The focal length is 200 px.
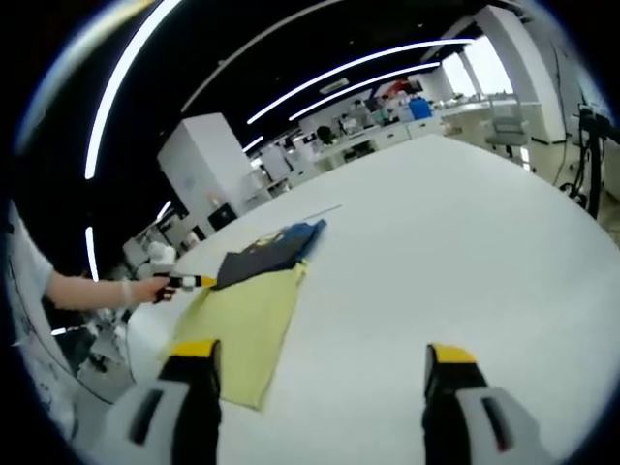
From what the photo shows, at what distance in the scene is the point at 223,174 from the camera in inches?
105.78

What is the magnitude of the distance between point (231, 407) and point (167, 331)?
41.5cm

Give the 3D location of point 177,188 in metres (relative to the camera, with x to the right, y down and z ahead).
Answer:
(-2.440, -1.048, 2.738)

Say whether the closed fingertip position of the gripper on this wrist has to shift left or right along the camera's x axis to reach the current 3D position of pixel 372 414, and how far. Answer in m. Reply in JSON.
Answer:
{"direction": "right", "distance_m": 0.028}

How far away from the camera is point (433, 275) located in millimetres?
193

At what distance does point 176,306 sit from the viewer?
536 mm

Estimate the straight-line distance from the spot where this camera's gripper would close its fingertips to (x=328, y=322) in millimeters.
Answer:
93

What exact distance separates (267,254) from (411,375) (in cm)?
40.1

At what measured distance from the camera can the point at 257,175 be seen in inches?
103.02

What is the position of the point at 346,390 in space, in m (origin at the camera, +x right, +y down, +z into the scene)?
(0.022, 0.118, 0.139)

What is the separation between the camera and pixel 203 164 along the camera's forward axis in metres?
2.457

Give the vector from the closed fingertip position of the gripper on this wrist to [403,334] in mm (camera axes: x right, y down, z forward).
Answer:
(62, 20, 31)

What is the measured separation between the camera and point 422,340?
5.65 inches

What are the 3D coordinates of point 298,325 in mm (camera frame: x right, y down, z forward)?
(-26, 93, 234)

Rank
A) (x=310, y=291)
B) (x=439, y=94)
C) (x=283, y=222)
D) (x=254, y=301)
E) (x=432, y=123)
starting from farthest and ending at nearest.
(x=439, y=94) > (x=432, y=123) > (x=283, y=222) > (x=254, y=301) > (x=310, y=291)

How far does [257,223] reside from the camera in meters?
0.860

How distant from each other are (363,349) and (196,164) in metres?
3.302

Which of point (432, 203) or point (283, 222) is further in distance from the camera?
point (283, 222)

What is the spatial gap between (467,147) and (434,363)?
65.0cm

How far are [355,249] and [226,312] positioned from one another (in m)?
0.262

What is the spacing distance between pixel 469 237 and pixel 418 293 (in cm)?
10.2

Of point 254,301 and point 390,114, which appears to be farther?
point 390,114

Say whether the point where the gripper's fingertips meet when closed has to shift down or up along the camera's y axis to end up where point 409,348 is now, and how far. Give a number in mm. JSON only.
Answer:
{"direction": "down", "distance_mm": 27}

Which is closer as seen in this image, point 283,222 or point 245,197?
point 283,222

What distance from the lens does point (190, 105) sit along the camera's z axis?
206.3 centimetres

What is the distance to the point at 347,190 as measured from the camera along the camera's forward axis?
1.940ft

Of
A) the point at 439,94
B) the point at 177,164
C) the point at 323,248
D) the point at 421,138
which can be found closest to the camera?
the point at 323,248
